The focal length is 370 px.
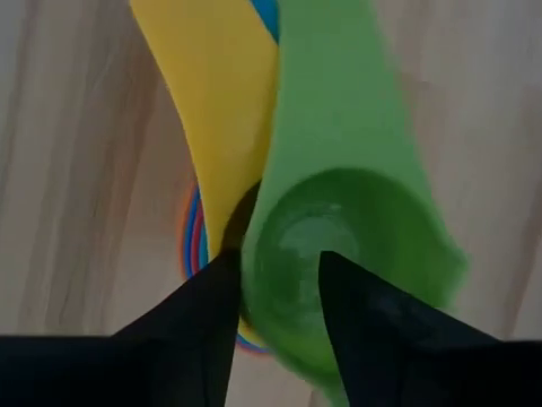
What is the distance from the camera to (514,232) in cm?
23.5

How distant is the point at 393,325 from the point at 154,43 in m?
0.085

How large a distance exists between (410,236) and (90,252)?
128 millimetres

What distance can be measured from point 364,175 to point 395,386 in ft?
0.194

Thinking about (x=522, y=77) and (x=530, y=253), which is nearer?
(x=522, y=77)

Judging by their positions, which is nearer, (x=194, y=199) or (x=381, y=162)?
(x=381, y=162)

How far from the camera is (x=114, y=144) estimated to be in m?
0.151

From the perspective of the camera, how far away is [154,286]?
16.5 centimetres

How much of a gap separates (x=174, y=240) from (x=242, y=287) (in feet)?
0.261

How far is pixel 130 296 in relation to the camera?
0.531ft

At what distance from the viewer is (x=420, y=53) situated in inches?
7.65

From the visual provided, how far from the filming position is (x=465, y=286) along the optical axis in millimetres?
228

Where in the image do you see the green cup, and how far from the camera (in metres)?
[375,224], 0.123 metres

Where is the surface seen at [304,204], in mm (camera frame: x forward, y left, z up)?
(120, -11, 0)

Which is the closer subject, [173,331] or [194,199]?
[173,331]

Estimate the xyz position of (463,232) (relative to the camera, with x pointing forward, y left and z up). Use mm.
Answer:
(221, -114, -17)

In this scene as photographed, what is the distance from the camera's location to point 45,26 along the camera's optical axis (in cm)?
13.7

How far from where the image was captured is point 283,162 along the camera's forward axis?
9.8 cm
